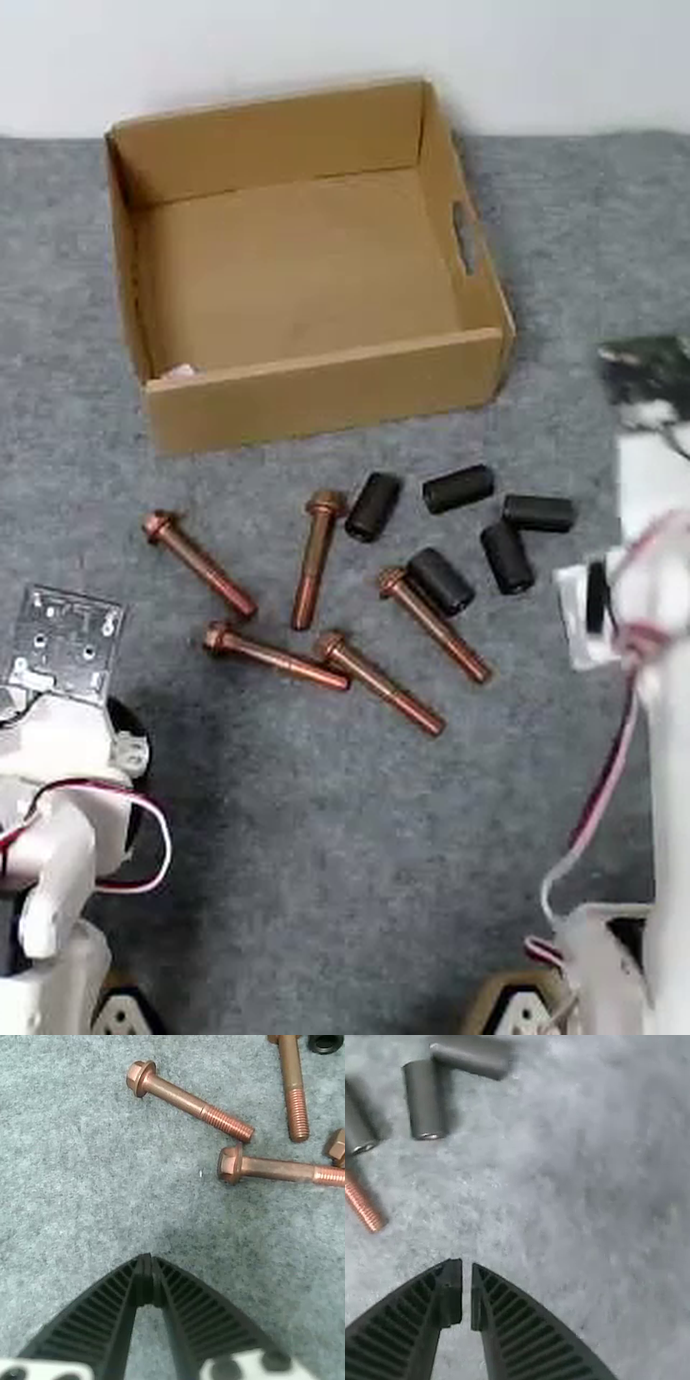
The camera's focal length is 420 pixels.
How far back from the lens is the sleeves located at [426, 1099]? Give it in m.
about 0.19 m
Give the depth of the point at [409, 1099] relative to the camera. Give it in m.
about 0.20 m
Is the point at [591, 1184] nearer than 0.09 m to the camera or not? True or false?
false
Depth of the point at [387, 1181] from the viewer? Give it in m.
about 0.21 m
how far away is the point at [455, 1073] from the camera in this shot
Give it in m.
about 0.21 m
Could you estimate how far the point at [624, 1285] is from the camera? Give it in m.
about 0.23 m
